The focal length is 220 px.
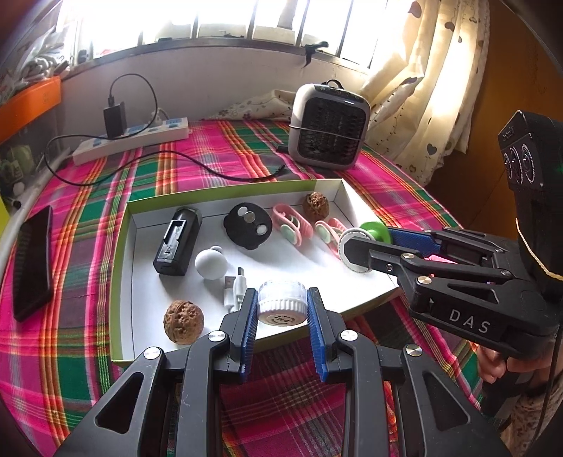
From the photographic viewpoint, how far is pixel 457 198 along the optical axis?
0.750 metres

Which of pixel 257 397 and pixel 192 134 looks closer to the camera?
pixel 257 397

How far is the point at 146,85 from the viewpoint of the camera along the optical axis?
1.131ft

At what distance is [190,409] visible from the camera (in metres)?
0.041

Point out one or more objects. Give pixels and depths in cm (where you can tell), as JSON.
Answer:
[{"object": "white cable", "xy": [237, 288]}, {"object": "white ball", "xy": [210, 264], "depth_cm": 15.6}, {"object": "black round case", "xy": [248, 225], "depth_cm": 19.3}, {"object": "small white ribbed cap", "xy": [281, 307], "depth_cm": 10.2}, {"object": "black phone", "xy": [31, 260]}, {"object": "green-sided white tray", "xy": [121, 253], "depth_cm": 13.8}]

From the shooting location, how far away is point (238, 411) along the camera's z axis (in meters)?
0.105

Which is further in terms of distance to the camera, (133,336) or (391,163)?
(391,163)

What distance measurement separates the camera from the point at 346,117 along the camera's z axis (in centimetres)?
27.1

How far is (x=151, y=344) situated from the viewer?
4.76 inches

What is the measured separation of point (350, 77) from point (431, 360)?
0.744m

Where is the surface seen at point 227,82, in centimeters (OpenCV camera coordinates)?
(-13.4, -39.3, 42.7)

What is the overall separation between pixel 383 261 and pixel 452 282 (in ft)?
0.157

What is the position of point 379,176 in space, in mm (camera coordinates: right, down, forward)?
(185, -118, 368)

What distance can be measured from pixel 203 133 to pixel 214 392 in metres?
0.446

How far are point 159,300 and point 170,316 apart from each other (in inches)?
1.41

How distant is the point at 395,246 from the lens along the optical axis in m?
0.119

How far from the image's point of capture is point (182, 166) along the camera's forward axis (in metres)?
0.281

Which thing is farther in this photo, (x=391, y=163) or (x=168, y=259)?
(x=391, y=163)
